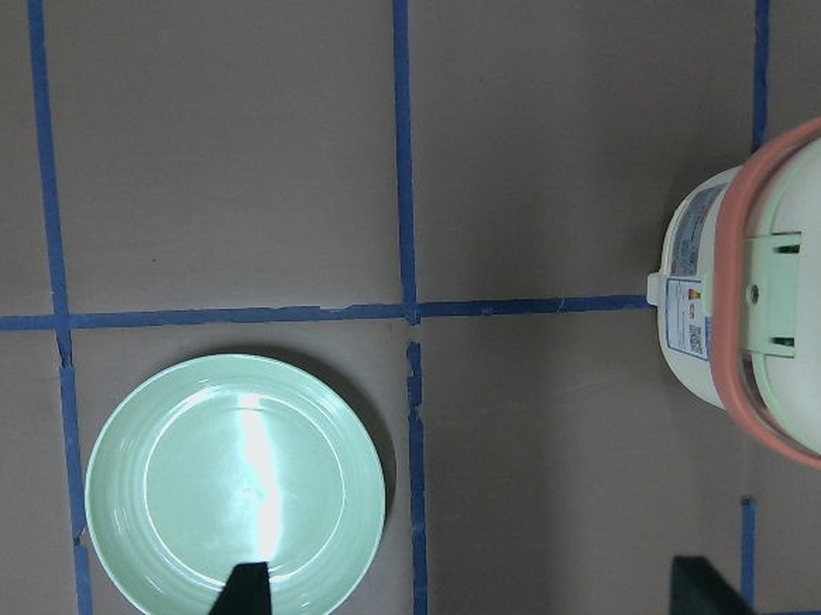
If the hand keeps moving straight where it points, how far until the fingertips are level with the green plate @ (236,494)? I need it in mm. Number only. 300
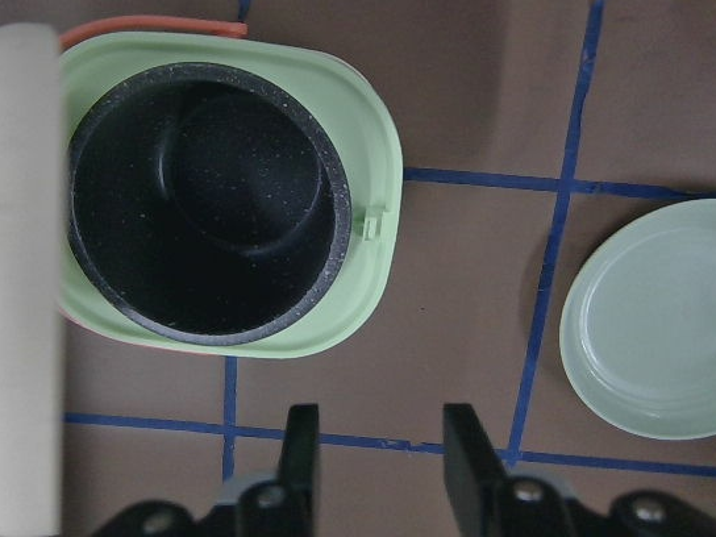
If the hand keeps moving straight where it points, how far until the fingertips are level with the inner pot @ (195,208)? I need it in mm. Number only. 272
